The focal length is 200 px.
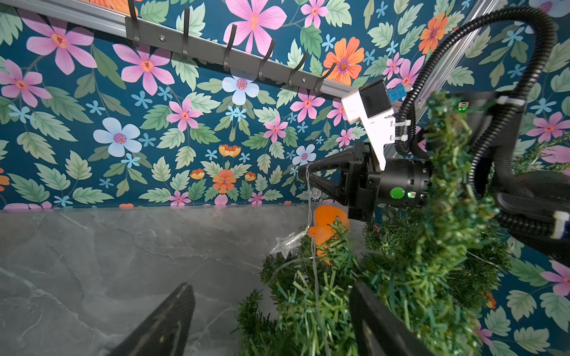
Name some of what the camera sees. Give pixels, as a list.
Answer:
- star bulb (285,244)
- string light (309,209)

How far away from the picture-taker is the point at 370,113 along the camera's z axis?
0.23 metres

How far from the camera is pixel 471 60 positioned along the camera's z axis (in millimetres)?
566

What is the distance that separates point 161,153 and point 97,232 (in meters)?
0.21

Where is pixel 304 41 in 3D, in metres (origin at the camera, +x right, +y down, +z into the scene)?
(0.066, -0.291, 0.448)

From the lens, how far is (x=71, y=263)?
0.39m

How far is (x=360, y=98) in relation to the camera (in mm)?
219

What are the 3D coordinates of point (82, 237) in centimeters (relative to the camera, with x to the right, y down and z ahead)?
(-42.2, 11.9, 43.3)

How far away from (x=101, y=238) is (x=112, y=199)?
114 millimetres

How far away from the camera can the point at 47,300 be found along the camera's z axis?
1.112ft

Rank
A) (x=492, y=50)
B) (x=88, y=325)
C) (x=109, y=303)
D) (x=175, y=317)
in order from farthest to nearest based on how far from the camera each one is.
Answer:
(x=492, y=50) > (x=109, y=303) > (x=88, y=325) > (x=175, y=317)

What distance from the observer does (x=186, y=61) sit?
407mm

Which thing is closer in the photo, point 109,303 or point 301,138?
point 109,303

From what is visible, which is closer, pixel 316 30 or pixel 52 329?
pixel 52 329

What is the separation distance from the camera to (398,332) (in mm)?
66

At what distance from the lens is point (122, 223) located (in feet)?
1.60

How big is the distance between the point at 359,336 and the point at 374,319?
0.02 m

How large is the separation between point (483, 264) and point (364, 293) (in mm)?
391
